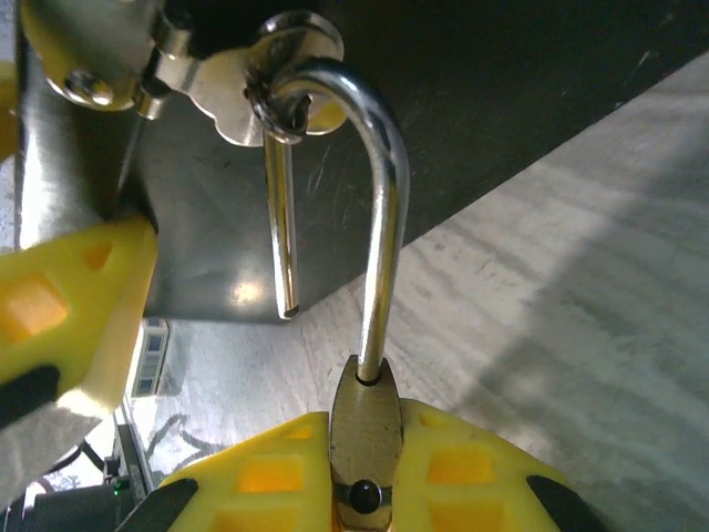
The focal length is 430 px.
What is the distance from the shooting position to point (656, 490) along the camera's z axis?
6.6cm

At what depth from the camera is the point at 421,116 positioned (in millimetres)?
69

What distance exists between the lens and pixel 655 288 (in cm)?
6.9

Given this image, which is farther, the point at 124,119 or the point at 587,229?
the point at 587,229

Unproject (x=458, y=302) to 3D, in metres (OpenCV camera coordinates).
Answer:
(0.024, 0.008, 0.102)

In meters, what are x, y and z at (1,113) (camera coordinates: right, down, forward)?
(-0.074, -0.032, 0.090)

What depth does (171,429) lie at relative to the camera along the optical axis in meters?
0.289

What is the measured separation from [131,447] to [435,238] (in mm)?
373

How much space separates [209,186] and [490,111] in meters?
0.049

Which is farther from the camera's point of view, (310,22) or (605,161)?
(605,161)

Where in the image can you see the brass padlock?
(366,426)

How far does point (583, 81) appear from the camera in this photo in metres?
0.068

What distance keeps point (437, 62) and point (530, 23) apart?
1.3cm

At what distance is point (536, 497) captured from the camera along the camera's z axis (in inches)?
2.28

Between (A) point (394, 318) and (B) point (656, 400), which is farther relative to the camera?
(A) point (394, 318)

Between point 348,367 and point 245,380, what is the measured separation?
12.9 centimetres

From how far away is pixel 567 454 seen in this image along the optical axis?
77 millimetres

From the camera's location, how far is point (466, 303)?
0.100 m
